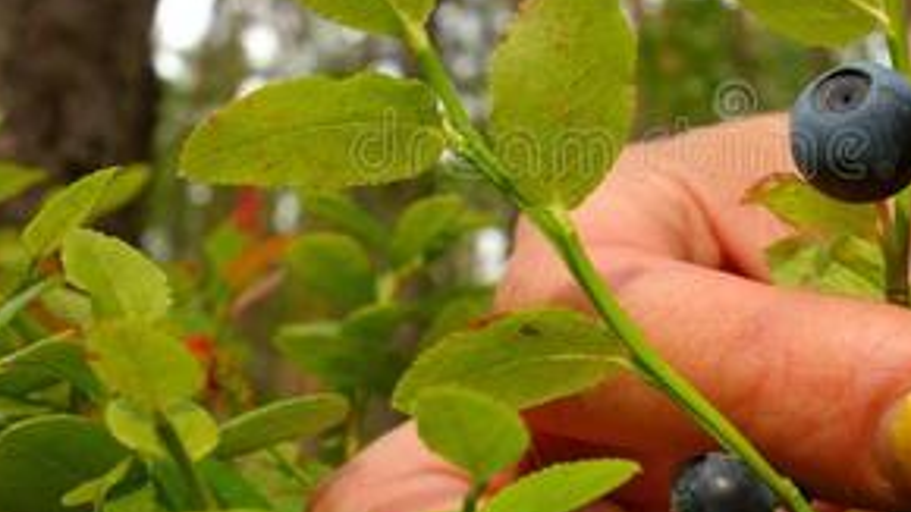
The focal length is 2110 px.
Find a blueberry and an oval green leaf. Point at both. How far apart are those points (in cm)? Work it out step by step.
Blueberry: pixel (859, 133), depth ≈ 15.5 cm
Oval green leaf: pixel (318, 133), depth ≈ 15.2 cm
Difference across the image ≈ 3.9 cm
Depth difference = 15.5 - 15.2 = 0.3 cm
Distance = sqrt(difference across the image^2 + depth difference^2) = sqrt(3.9^2 + 0.3^2) = 3.9 cm
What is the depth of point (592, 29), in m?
0.150
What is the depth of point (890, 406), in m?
0.158
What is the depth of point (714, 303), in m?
0.168
